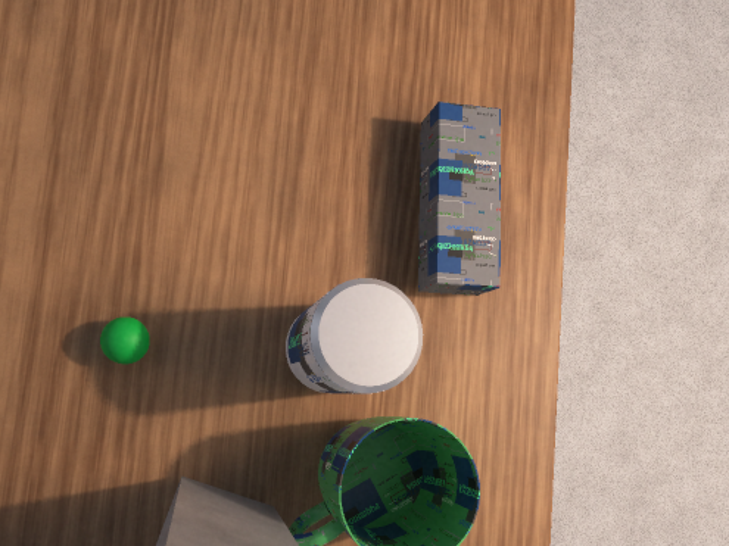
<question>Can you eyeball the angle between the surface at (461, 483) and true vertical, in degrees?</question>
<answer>1</answer>
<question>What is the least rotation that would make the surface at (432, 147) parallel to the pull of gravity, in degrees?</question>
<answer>2</answer>
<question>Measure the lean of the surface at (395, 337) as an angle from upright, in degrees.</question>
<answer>90</answer>
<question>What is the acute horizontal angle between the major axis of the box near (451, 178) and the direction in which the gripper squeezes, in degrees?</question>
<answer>90</answer>
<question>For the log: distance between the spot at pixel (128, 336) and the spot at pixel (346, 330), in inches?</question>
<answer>6.1</answer>
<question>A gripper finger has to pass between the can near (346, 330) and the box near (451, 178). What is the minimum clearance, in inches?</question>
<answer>1.9</answer>
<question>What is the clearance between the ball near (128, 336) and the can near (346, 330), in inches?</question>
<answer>3.7</answer>
